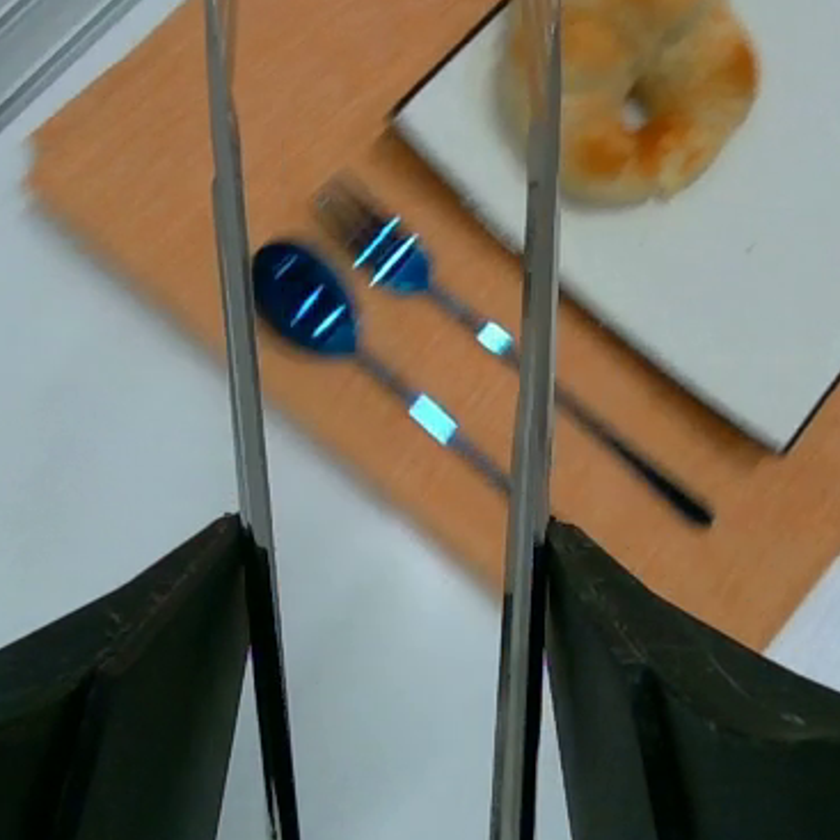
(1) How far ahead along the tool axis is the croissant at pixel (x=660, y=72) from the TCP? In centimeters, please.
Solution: approx. 26.4 centimeters
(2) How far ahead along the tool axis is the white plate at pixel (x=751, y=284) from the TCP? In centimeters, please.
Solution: approx. 20.7 centimeters
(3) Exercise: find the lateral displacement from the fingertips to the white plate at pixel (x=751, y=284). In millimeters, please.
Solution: right by 142 millimeters
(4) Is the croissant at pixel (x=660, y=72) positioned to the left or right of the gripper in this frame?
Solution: right
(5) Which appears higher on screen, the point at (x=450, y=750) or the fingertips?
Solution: the fingertips
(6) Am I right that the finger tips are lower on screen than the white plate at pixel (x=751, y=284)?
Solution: yes
